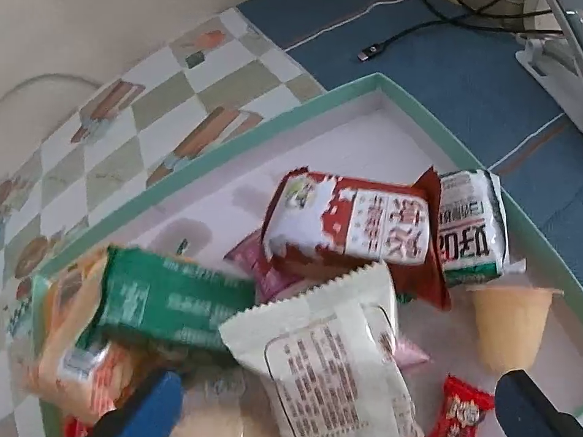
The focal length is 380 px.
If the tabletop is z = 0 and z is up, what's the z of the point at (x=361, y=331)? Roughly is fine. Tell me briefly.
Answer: It's 5 centimeters up.
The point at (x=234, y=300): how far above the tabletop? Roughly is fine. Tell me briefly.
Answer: Its height is 4 centimeters.
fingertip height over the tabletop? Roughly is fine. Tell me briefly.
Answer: I'd estimate 6 centimeters.
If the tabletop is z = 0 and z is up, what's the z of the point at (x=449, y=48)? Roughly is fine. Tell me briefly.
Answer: Its height is 0 centimeters.
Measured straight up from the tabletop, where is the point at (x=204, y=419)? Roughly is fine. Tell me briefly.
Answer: Its height is 5 centimeters.
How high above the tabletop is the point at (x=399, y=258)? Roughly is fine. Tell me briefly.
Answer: Its height is 6 centimeters.
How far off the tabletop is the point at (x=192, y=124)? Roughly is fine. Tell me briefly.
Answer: It's 0 centimeters up.
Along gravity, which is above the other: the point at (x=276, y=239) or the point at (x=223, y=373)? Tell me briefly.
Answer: The point at (x=276, y=239) is higher.
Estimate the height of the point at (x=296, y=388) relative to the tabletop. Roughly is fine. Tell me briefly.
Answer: Its height is 5 centimeters.
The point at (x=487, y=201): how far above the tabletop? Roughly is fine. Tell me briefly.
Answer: Its height is 5 centimeters.
